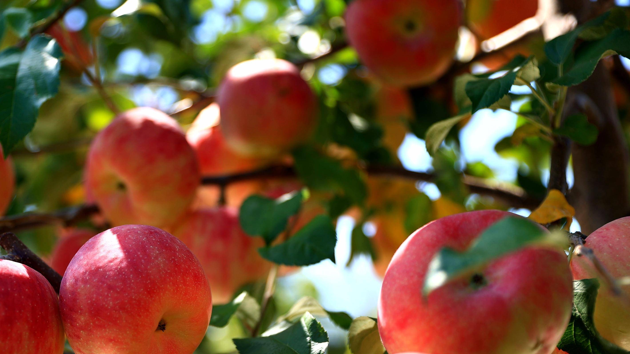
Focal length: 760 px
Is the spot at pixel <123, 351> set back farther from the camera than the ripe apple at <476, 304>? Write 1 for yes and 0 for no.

1

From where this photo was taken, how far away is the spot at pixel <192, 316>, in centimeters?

42.3 centimeters.

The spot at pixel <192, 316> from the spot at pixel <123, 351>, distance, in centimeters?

4.6 centimeters.

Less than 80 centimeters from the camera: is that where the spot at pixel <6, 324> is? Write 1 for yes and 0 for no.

1

